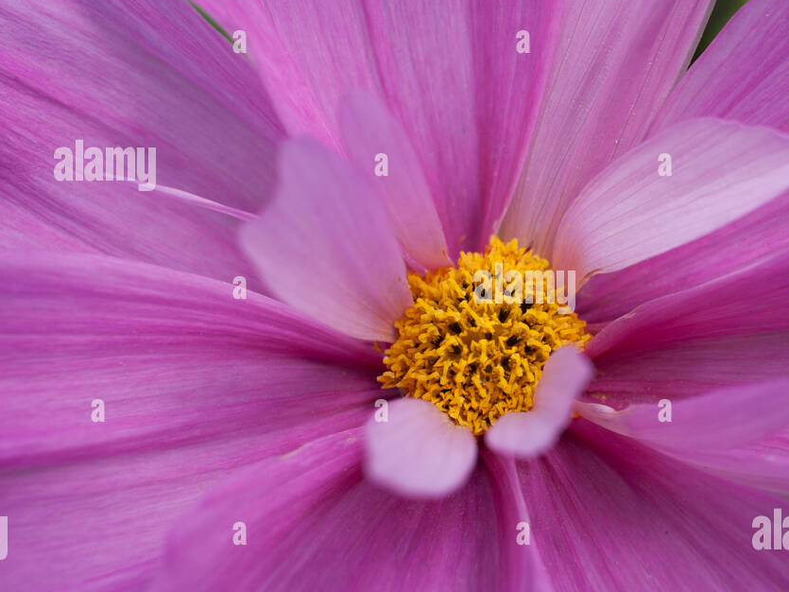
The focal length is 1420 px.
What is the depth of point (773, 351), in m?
0.104
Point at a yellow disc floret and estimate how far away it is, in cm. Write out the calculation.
Location: (483, 334)
Edges: (404, 392), (559, 272)
Span in pixels = √((559 − 404)² + (392 − 272)²) = 196 px
Physical span ≈ 1.4 cm
Distance = focal length × physical span / span in pixels = 1420 × 1.4 / 196 = 10.1 cm
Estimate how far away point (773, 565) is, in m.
0.099
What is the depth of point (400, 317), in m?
0.104
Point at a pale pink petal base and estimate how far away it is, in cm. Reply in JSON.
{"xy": [418, 449], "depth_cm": 9.2}
